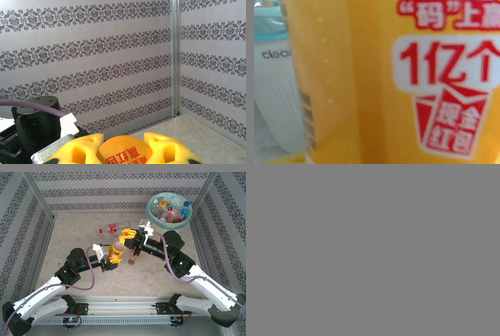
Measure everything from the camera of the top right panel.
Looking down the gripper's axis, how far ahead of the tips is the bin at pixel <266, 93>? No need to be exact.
12 inches
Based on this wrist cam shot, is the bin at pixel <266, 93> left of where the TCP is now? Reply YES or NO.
YES
